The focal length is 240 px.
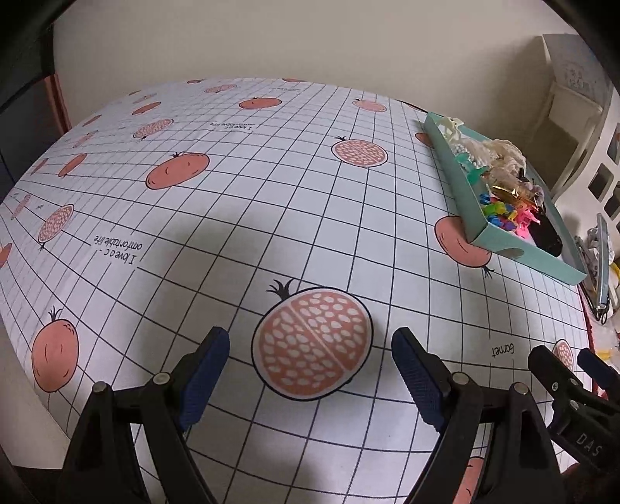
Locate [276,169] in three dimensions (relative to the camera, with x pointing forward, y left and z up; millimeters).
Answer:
(210, 30, 92)

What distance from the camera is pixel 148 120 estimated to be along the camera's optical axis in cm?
29.4

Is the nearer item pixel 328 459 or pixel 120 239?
pixel 328 459

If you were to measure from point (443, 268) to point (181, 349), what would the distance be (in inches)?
7.38

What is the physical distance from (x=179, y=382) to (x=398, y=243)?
16.4 centimetres

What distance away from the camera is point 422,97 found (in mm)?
440

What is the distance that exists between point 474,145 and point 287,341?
359 millimetres

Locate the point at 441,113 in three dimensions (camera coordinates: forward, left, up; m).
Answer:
(0.452, -0.343, 0.397)

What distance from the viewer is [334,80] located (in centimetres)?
47.4

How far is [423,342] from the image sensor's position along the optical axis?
13.0 cm

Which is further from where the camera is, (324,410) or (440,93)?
(440,93)

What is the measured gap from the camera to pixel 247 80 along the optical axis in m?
0.429

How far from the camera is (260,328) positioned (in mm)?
127

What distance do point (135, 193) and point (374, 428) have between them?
27.4 centimetres

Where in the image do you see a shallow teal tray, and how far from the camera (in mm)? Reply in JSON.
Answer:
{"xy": [465, 202], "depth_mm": 191}

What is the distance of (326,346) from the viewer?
125 millimetres

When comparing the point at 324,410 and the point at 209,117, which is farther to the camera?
the point at 209,117

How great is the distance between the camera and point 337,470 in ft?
0.285
